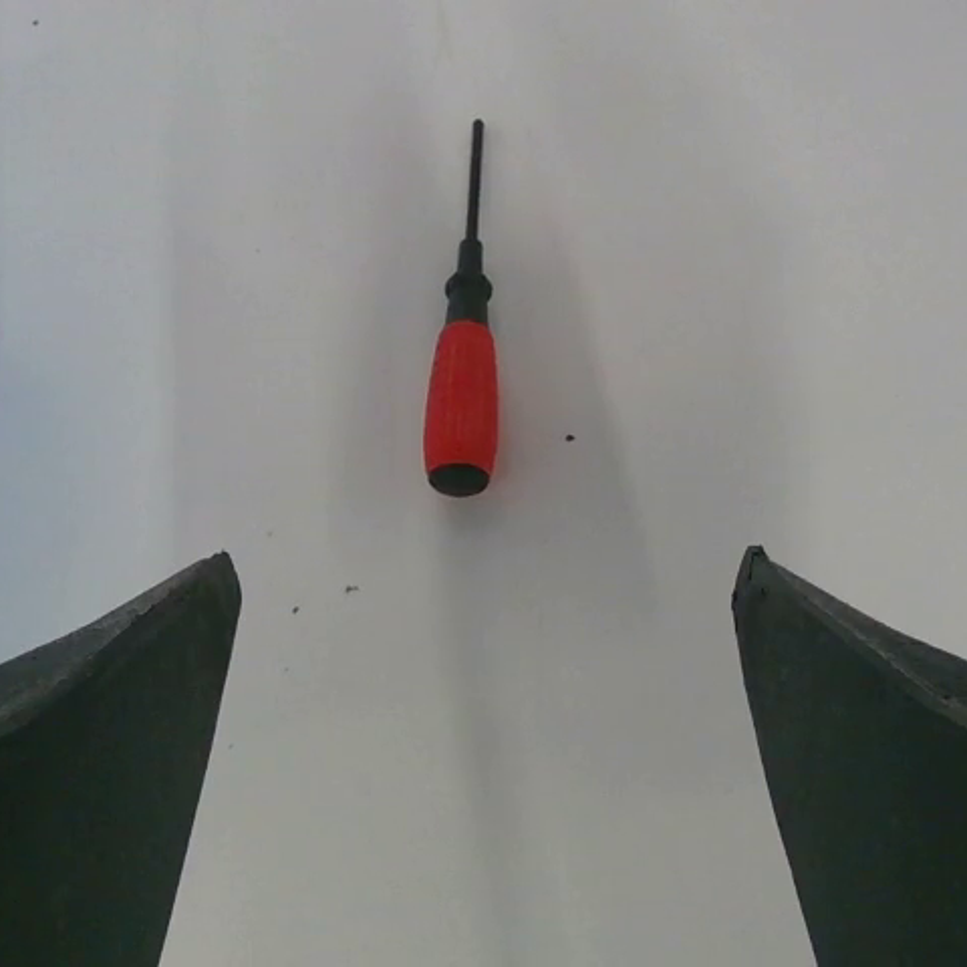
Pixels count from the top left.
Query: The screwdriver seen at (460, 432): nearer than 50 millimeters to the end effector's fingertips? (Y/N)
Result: N
